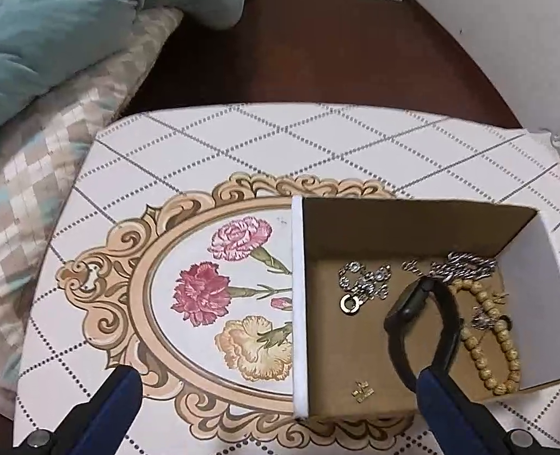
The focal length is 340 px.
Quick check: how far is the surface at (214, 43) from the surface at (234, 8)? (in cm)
~44.6 cm.
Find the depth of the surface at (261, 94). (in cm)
~108.8 cm.
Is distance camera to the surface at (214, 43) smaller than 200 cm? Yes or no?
Yes.
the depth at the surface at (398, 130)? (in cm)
~32.3 cm.
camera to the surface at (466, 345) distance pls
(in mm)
~201 mm.
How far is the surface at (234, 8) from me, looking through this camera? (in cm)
~92.1 cm.
